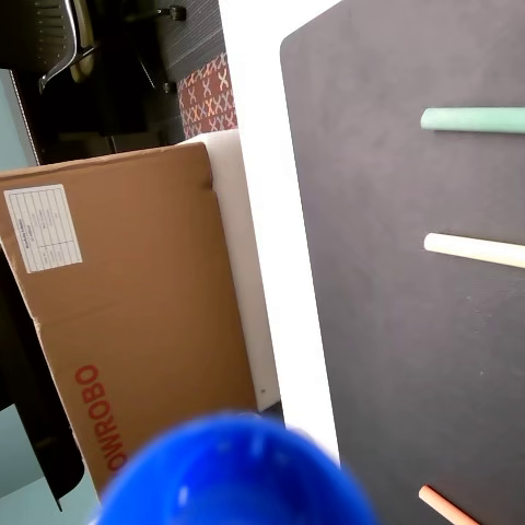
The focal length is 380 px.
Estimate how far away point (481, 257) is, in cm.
18.1
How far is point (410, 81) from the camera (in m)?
0.193
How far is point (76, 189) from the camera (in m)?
0.366
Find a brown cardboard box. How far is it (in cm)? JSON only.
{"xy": [131, 318], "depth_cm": 42.3}
